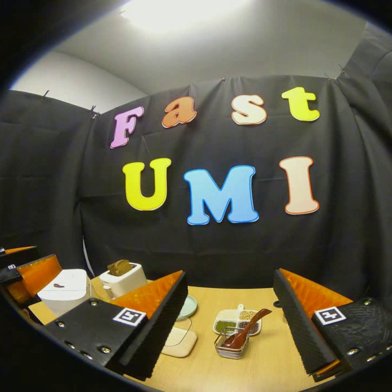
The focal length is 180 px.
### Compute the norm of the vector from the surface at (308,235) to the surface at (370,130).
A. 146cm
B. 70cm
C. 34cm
B. 70cm

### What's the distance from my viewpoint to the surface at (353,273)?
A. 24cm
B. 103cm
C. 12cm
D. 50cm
D. 50cm

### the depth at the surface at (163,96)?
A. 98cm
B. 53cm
A. 98cm

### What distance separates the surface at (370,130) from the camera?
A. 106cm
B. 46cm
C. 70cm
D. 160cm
B. 46cm

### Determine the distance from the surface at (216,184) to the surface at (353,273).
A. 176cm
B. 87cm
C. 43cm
B. 87cm

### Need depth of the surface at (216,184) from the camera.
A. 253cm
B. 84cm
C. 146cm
B. 84cm

